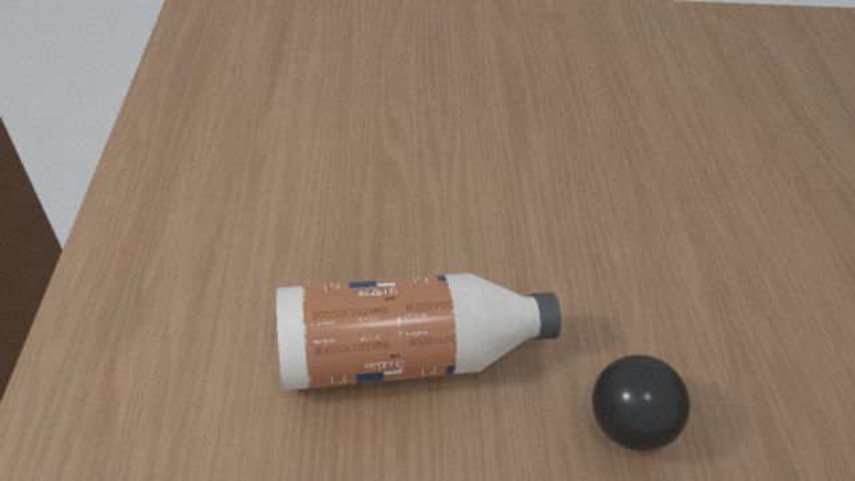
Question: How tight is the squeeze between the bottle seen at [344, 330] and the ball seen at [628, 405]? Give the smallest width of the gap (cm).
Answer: 3.5

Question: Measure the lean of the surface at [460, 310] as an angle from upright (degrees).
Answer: 69

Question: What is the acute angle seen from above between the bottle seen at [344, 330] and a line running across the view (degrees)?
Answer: 8

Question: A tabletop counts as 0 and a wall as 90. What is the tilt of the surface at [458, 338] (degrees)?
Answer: 52

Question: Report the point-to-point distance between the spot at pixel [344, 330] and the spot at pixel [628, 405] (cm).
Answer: 16.8

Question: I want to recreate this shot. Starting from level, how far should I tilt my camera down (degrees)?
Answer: 48

